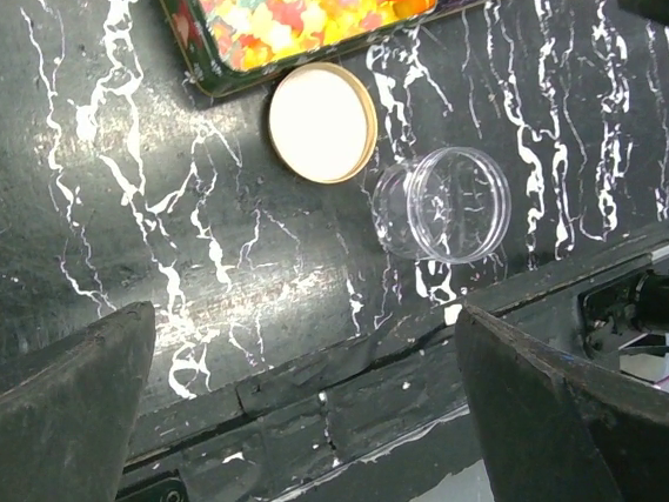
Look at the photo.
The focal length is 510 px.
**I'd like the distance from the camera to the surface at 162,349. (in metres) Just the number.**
0.322

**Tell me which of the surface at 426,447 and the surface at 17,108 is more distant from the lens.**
surface at 426,447

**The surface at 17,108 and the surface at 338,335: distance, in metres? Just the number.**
0.257

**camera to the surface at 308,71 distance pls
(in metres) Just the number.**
0.361

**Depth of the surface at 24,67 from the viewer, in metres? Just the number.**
0.279

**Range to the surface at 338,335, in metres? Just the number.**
0.386

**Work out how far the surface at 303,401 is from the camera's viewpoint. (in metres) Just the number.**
0.378

